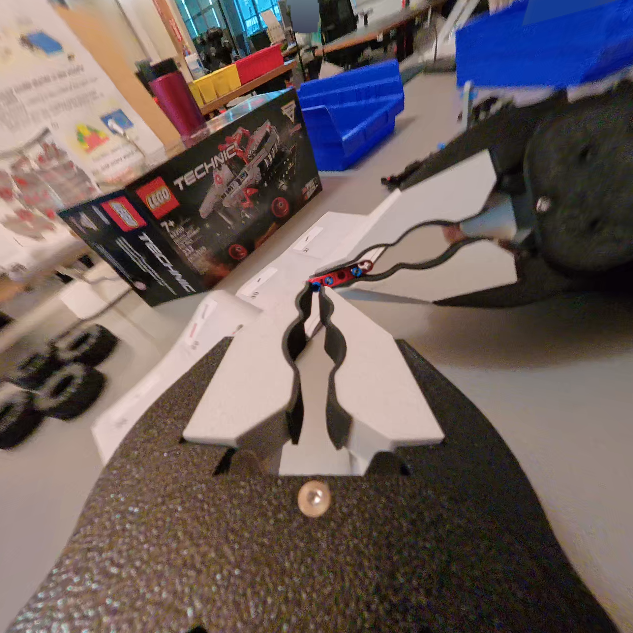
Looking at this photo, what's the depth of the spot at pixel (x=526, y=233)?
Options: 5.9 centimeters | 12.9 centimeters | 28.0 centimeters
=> 12.9 centimeters
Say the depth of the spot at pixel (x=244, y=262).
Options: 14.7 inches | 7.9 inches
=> 14.7 inches
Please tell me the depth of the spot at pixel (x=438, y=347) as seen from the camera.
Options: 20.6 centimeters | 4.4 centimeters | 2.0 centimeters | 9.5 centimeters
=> 20.6 centimeters
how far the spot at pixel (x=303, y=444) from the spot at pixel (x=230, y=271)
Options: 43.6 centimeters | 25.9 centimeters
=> 25.9 centimeters
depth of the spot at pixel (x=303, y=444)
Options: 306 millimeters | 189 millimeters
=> 189 millimeters
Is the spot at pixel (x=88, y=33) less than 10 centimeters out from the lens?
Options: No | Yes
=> No
